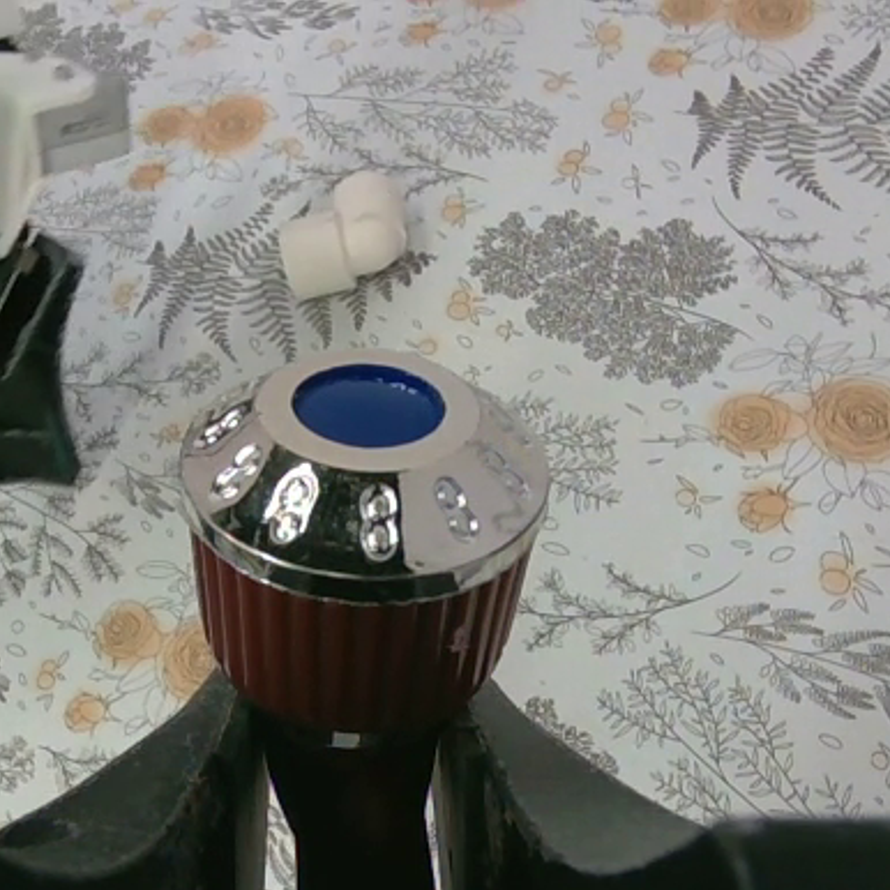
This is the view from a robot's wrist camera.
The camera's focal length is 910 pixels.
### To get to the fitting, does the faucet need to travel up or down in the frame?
up

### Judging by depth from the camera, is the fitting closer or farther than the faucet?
farther

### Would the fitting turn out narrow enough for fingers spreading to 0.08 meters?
yes

